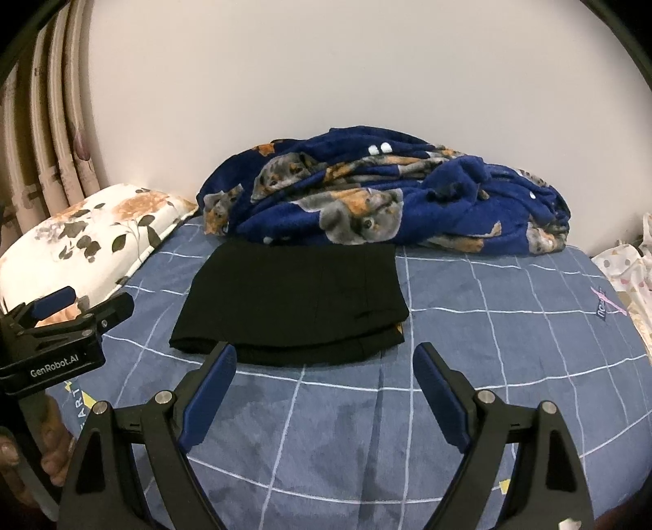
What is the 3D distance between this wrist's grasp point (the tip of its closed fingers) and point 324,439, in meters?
0.149

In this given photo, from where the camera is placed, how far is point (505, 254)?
40.7 cm

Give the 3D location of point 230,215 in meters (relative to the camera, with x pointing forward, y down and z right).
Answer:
(0.463, -0.120, -0.185)

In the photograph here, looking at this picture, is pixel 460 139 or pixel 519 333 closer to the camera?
pixel 519 333

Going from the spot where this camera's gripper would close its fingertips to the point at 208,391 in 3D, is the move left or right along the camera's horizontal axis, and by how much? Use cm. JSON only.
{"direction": "left", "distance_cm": 4.4}

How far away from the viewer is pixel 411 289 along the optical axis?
0.370 meters

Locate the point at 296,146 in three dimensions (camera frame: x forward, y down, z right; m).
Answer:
(0.426, -0.245, -0.052)

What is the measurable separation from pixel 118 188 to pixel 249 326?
769 mm

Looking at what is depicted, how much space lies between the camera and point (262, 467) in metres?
0.187

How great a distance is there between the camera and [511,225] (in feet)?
1.263

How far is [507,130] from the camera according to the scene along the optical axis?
410 mm

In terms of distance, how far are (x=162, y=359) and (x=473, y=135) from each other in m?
0.756

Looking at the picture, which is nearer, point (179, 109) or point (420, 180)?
point (420, 180)

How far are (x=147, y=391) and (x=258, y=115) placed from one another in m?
0.617

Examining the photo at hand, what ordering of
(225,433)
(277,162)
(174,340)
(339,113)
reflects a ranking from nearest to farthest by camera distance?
1. (225,433)
2. (174,340)
3. (277,162)
4. (339,113)

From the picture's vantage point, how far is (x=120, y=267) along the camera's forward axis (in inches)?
17.28

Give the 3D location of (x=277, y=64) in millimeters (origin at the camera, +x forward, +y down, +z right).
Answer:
(430, -501, -110)

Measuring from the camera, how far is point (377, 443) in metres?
0.202

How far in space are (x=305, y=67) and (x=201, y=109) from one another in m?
0.303

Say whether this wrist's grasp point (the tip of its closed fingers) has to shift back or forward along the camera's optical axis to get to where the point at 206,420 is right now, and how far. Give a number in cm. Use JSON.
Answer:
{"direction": "back", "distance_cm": 5.7}

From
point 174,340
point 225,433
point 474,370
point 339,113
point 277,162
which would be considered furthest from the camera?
point 339,113

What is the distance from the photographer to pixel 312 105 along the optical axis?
487 millimetres

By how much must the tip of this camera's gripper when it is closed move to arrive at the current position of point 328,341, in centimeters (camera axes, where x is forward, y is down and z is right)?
(14.1, 3.5, 0.4)

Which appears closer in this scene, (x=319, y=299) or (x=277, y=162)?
(x=319, y=299)

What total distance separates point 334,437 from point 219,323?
198 millimetres

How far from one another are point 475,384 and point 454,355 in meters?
0.048

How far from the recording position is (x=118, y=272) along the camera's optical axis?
1.427ft
